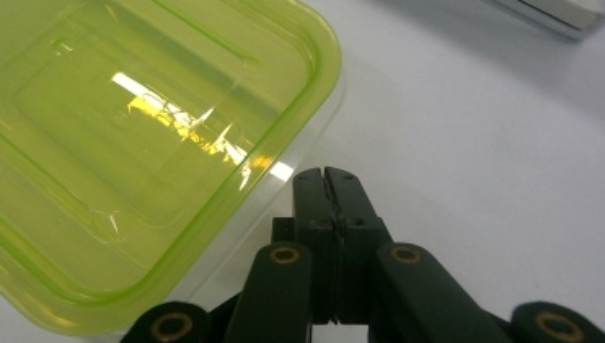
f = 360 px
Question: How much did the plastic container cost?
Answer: The photo can't tell me that.

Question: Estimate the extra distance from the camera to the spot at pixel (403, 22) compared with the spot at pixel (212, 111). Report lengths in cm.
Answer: 2.8 cm.

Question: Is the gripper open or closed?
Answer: It's closed.

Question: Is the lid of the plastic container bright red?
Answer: No, it's yellow-green.

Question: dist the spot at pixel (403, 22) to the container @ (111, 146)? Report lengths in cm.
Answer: 14.6 cm.

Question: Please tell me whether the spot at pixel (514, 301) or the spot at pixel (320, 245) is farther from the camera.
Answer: The spot at pixel (514, 301).

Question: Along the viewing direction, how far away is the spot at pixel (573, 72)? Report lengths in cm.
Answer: 17.0 cm.

